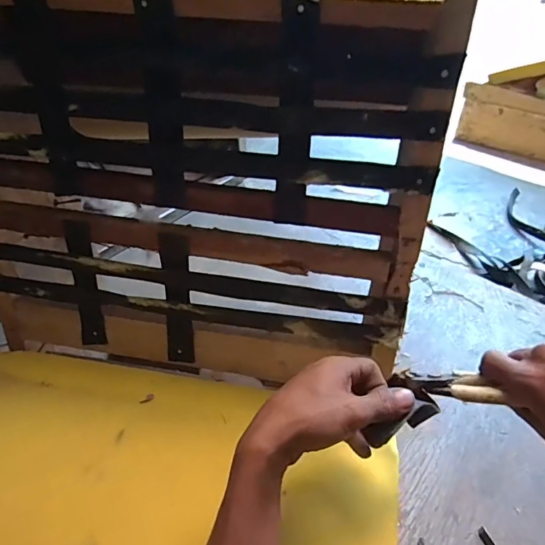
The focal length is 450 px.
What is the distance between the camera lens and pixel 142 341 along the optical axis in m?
0.55

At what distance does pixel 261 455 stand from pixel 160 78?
0.34 meters

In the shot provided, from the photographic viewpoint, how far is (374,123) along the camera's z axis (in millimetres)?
402

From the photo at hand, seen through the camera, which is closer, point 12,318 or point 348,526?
point 348,526

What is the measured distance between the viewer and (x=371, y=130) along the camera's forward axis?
40.4cm

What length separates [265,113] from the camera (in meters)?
0.42

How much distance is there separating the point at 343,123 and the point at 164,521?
39.7cm

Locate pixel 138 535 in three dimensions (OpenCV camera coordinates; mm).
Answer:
(-122, 241, 385)

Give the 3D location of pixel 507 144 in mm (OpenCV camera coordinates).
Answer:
(961, -511, 1912)

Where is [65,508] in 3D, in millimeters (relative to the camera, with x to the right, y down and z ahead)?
(-193, 222, 396)

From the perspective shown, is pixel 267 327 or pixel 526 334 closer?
pixel 267 327

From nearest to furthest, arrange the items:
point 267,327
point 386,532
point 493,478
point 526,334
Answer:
point 386,532 → point 267,327 → point 493,478 → point 526,334

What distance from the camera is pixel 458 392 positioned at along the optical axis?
398 millimetres

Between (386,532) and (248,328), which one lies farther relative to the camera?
(248,328)

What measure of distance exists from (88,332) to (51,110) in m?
0.26

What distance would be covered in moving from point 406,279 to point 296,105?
0.20 metres

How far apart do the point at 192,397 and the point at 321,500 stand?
0.19 metres

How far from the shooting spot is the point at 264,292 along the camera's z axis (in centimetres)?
48.9

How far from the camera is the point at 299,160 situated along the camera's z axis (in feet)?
1.41

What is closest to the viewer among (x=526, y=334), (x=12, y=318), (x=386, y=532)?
(x=386, y=532)

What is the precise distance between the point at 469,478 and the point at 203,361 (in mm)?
495

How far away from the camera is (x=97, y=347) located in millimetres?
562

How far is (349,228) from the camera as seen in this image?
1.478ft
